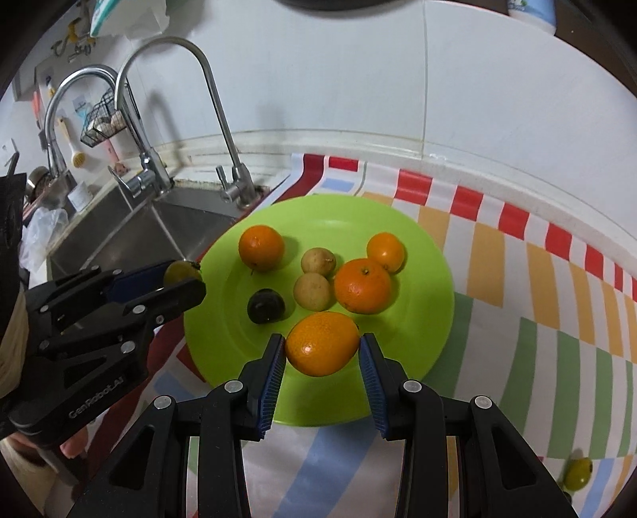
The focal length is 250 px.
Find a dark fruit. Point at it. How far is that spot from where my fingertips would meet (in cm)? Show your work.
Where the fingertips would meet: at (324, 341), depth ≈ 12.9 cm
Dark fruit: at (266, 306), depth ≈ 17.1 cm
Ahead = object depth − fingertip depth = 17.1 − 12.9 = 4.2 cm
Right of the fingertips ≈ -4.1 cm
Down from the fingertips ≈ -1.3 cm
Total distance = √(ahead² + right² + down²) = √(4.2² + (-4.1)² + (-1.3)²) = 6.0 cm
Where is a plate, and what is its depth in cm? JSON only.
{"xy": [412, 330], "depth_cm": 15.8}
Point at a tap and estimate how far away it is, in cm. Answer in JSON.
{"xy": [242, 187], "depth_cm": 30.4}
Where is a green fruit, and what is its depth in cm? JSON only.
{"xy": [180, 270], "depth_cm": 14.5}
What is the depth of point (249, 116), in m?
0.324
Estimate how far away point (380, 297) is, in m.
0.161
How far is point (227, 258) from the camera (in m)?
0.220
